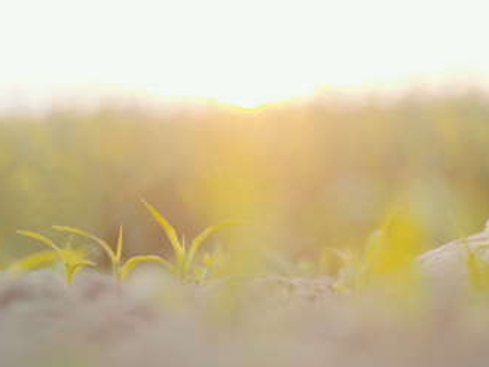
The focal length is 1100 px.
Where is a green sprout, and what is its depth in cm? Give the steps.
Pixel: (116, 254)
Edge pixels: (54, 226), (171, 268)
Size in the image = sqrt((171 - 54)^2 + (268 - 226)^2) = 124 px
Real size ≈ 13.1 cm
Depth = focal length * real size / size in the image = 1100 * 13.1 / 124 = 116.2 cm
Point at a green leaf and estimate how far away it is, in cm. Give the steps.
Pixel: (92, 238)
Edge pixels: (54, 226), (118, 259)
Size in the image = sqrt((118 - 54)^2 + (259 - 226)^2) = 72 px
Real size ≈ 7.4 cm
Depth = focal length * real size / size in the image = 1100 * 7.4 / 72 = 113.1 cm
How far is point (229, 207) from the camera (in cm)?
87.5
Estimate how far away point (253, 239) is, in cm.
89.3
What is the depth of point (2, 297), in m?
0.901
